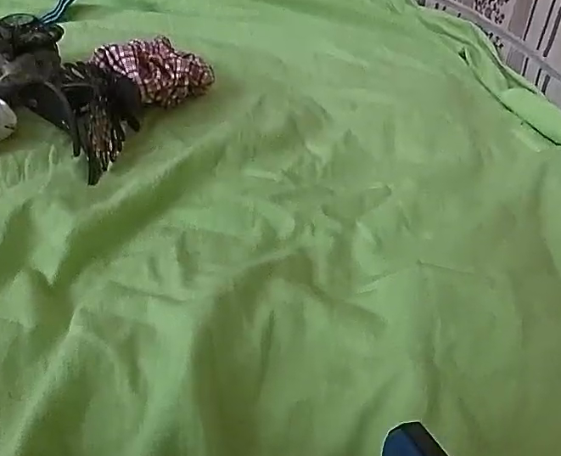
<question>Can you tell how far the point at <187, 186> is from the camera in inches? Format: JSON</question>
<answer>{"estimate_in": 10.4}</answer>
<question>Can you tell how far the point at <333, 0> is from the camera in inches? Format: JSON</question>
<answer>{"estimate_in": 19.1}</answer>
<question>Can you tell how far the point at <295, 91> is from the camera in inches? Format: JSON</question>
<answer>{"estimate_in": 14.6}</answer>
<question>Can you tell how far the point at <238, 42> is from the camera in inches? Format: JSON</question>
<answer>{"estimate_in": 17.1}</answer>
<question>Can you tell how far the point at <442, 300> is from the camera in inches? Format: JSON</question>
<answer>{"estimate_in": 8.0}</answer>
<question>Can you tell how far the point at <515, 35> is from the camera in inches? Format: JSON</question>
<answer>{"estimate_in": 17.5}</answer>
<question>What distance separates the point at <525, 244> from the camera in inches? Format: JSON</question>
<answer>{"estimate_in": 10.4}</answer>
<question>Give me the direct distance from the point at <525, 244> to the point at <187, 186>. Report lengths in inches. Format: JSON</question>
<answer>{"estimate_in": 7.3}</answer>
